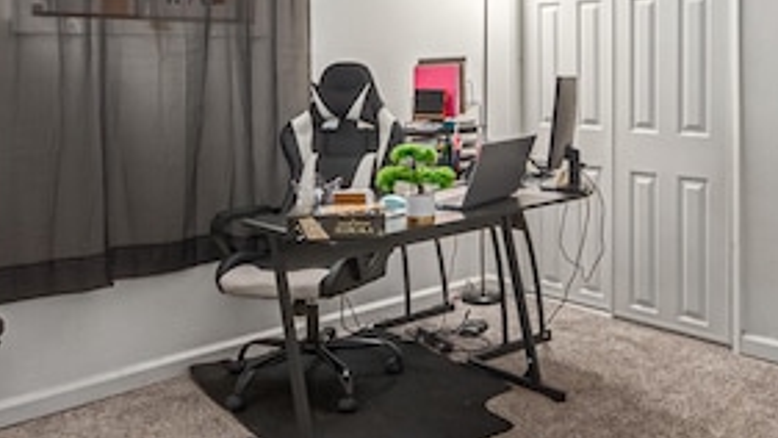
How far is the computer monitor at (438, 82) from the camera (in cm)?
459.4
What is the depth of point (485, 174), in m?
3.15
